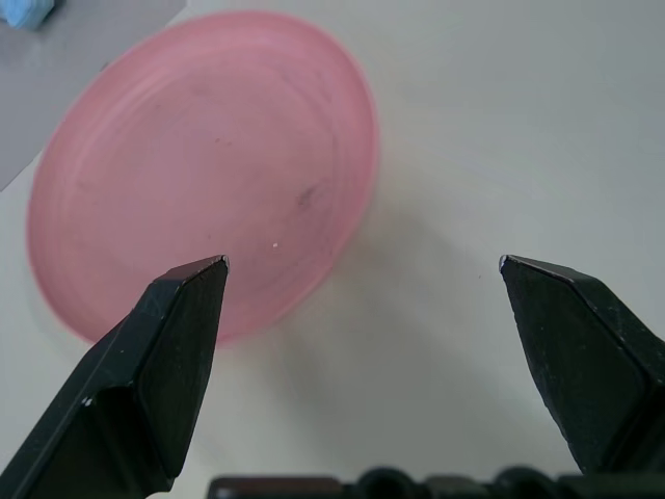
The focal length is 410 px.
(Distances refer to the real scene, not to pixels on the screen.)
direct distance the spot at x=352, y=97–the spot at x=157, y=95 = 5.3 in
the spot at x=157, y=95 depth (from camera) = 10.3 in
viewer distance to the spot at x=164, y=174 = 9.7 in
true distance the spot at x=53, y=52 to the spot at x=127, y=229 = 7.5 in
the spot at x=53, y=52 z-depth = 12.5 in
